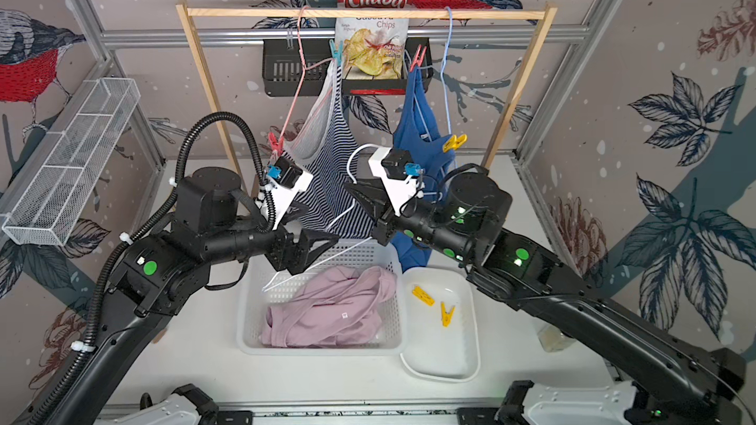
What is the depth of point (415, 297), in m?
0.930
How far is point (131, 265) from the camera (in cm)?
41.9
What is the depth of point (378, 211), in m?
0.539
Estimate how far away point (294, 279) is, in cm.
96.3
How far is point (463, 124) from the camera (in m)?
1.235
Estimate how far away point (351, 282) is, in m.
0.899
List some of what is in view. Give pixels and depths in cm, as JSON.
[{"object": "pink tank top", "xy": [342, 303], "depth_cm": 86.1}, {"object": "pink wire hanger", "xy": [302, 72], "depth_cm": 69.7}, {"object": "white plastic tray", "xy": [438, 304], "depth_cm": 91.8}, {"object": "yellow clothespin on blue top", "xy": [454, 144], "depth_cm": 64.2}]
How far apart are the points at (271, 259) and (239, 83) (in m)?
0.700
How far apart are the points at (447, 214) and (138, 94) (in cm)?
82.2
